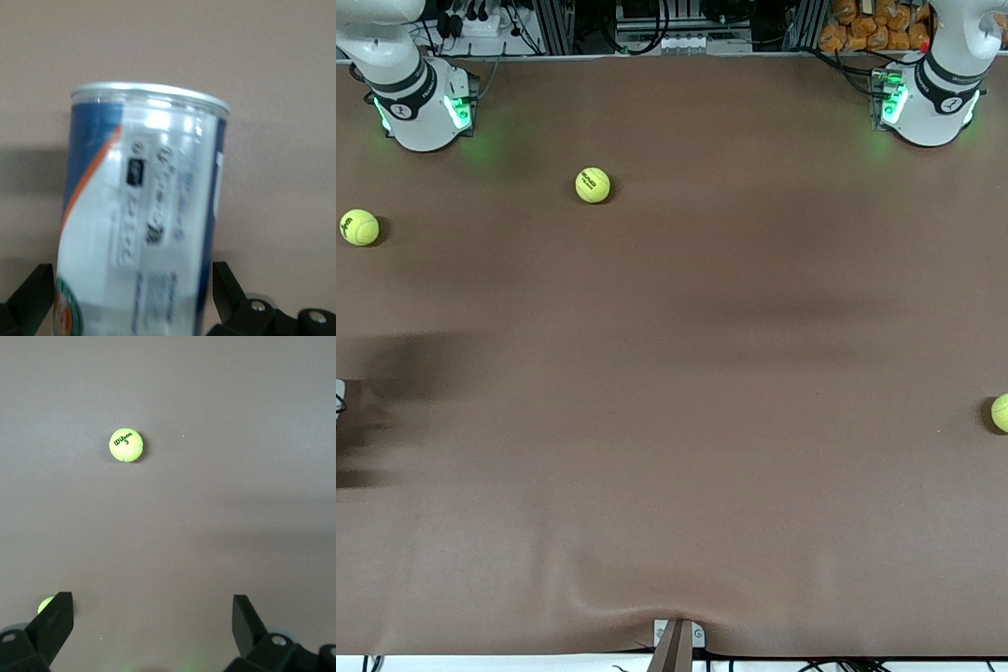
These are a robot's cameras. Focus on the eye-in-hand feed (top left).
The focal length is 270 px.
[INFO] the can at column 142, row 209 lateral offset from jaws: 0.7 centimeters right.
[INFO] Aim at the can at column 142, row 209 image vertical direction: Up.
